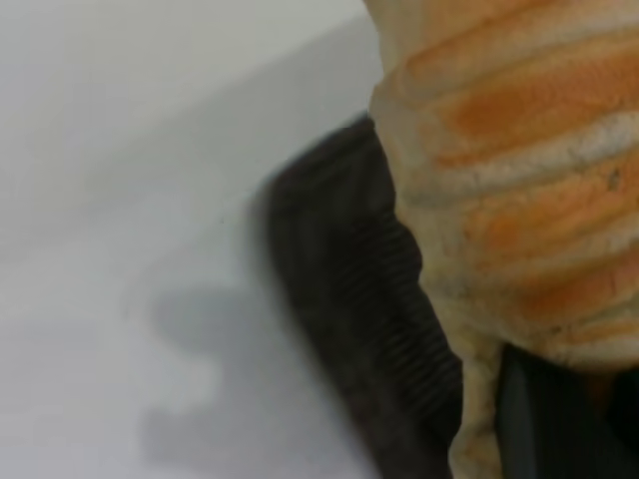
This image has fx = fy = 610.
1. does the spot at pixel (355, 297) exceed 10 cm in distance from the camera
(Y/N)
Y.
2. What's the distance to the spot at pixel (282, 285) from the camera position? [cm]
Approximately 33.2 cm.
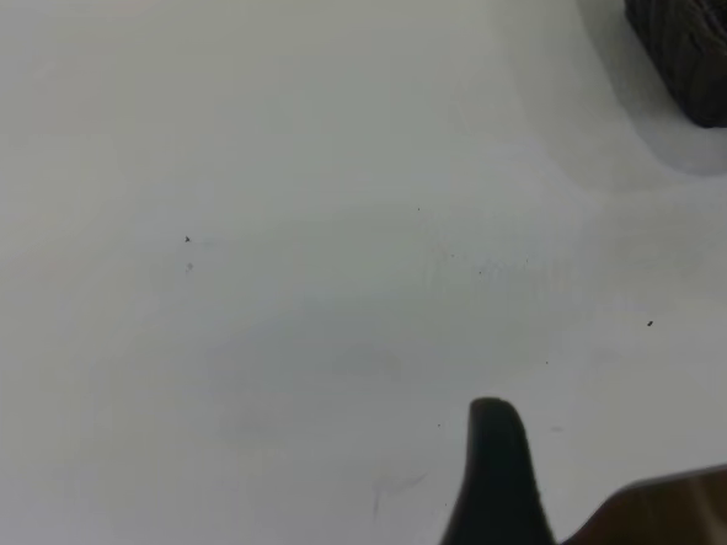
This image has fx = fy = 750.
3. does the spot at pixel (54, 139) exceed 86 cm in distance from the camera
(Y/N)
N.
4. What's the distance to the spot at pixel (64, 393) from the camera position? [cm]
Approximately 45.4 cm.
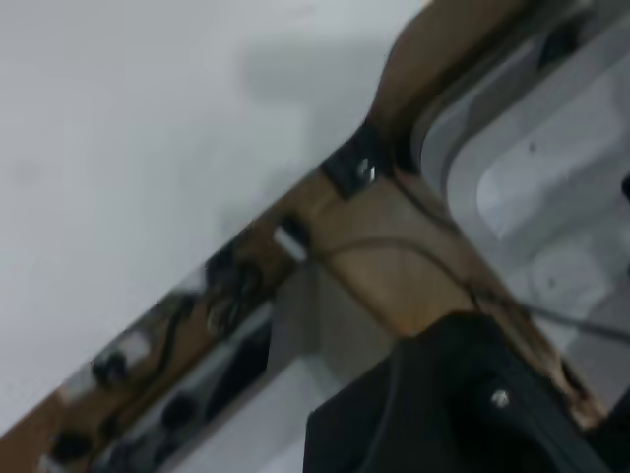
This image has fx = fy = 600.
5. does the spot at pixel (35, 167) exceed 70 cm in distance from the camera
(Y/N)
N.
6. What's the distance to the spot at pixel (82, 176) from the camera position? [cm]
Approximately 33.7 cm.
